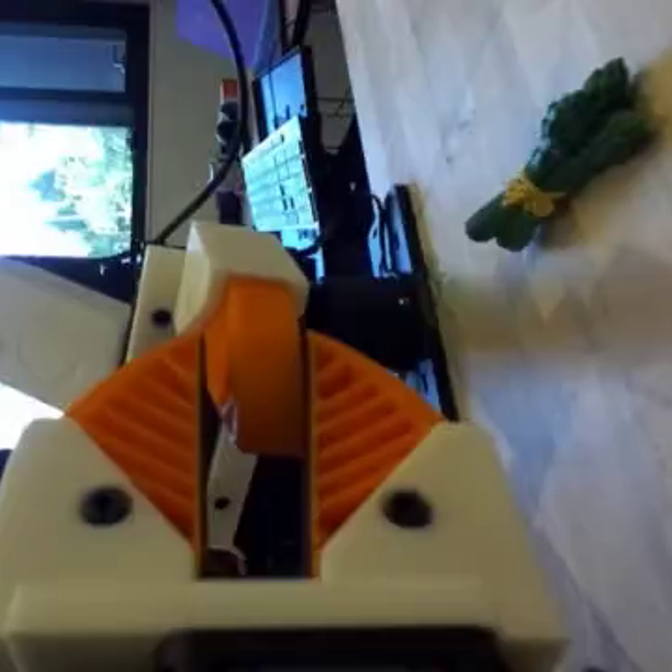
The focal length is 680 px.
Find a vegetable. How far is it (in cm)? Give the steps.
Location: (566, 159)
Endpoints: (469, 235), (639, 90)
Apparent size = sqrt((639 - 469)^2 + (235 - 90)^2) = 223 px
Real size: about 9.3 cm
Depth = focal length * real size / apparent size = 680 * 9.3 / 223 = 28.4 cm
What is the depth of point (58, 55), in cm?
315.5
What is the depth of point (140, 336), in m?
0.267
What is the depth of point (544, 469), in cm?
31.7
